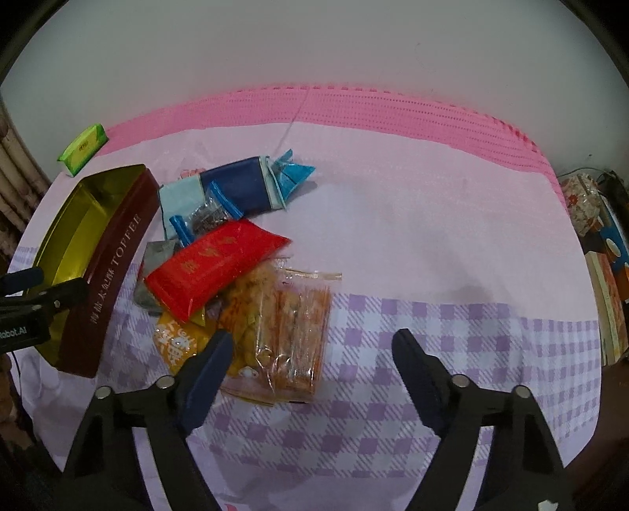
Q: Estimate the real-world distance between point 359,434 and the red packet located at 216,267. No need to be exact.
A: It comes to 0.15m.
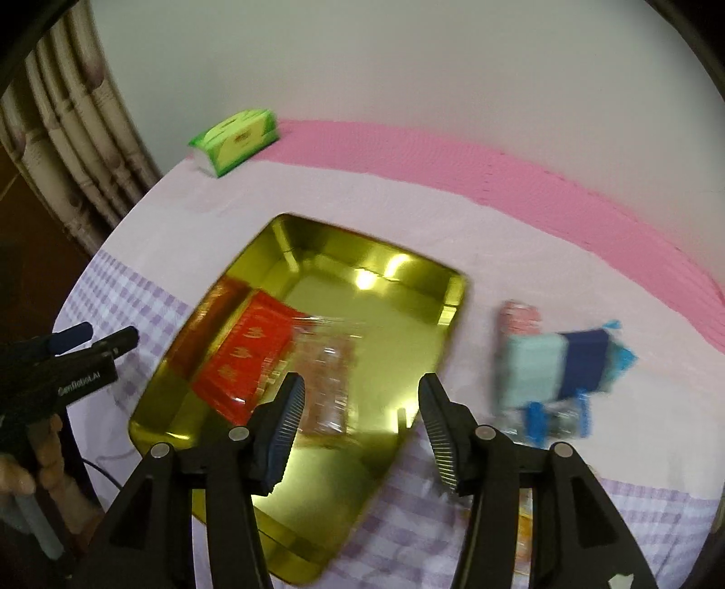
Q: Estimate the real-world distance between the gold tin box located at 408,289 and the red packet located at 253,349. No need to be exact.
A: It comes to 0.14m.
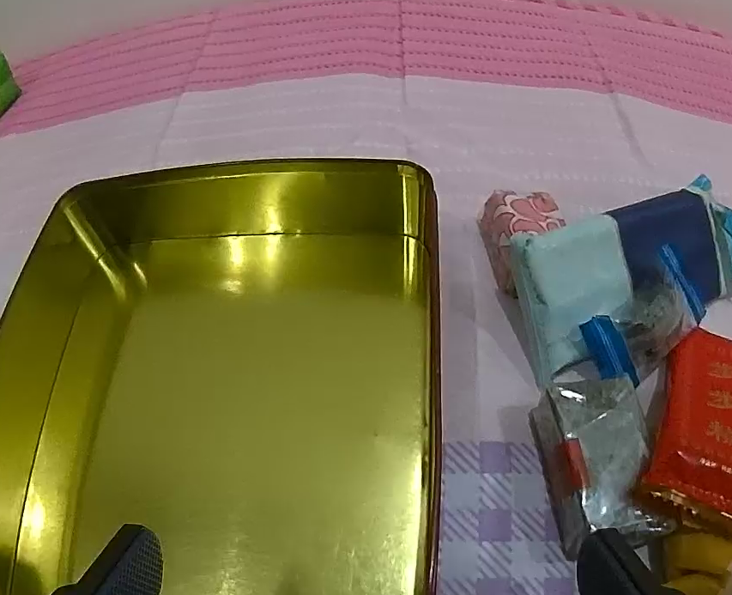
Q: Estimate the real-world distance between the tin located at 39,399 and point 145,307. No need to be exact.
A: It comes to 0.07m.
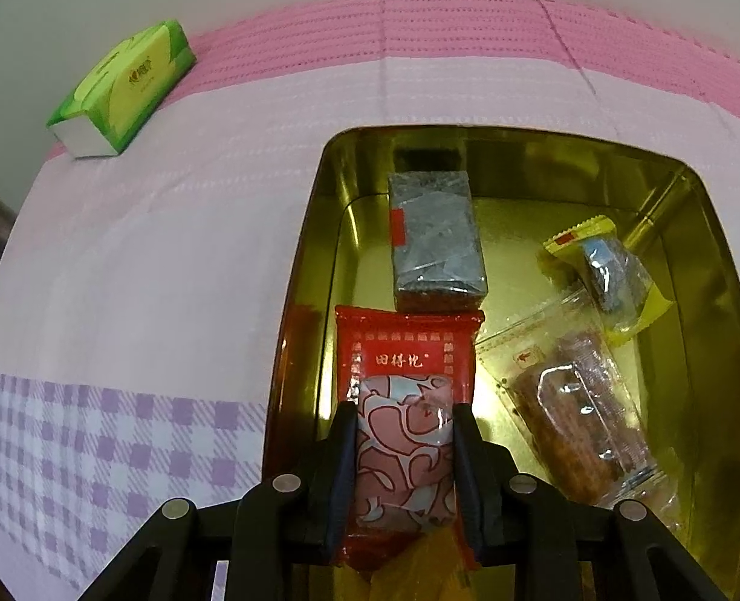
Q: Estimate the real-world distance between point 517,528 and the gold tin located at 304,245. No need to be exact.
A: It comes to 0.11m.
